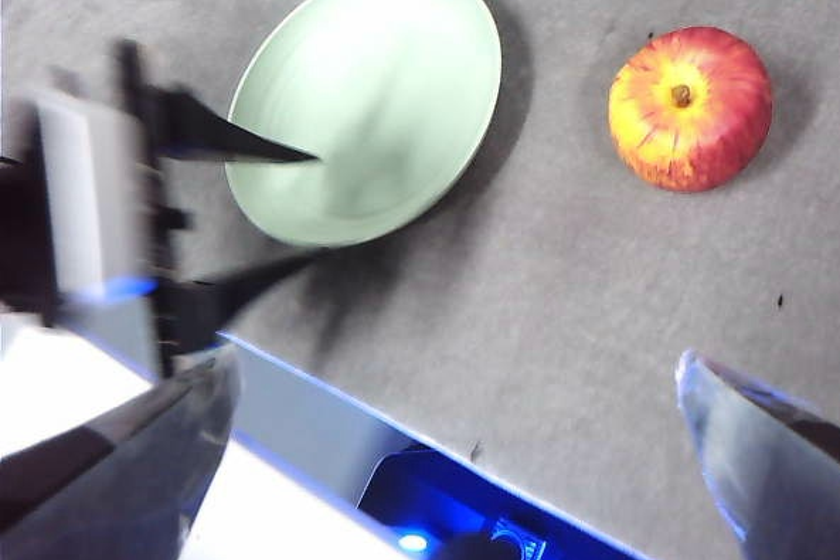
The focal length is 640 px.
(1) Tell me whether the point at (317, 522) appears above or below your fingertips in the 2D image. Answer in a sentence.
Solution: The point at (317, 522) appears below the fingertips in the 2D image.
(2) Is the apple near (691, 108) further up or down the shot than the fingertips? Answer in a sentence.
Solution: In the shot, the apple near (691, 108) appears further up.
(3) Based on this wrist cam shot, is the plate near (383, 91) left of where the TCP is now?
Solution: Yes
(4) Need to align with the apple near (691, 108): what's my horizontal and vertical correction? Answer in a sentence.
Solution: The offset is 9.9 cm right and 2.8 cm up.
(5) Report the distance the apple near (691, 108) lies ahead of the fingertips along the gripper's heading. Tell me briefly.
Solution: 16.4 cm more.
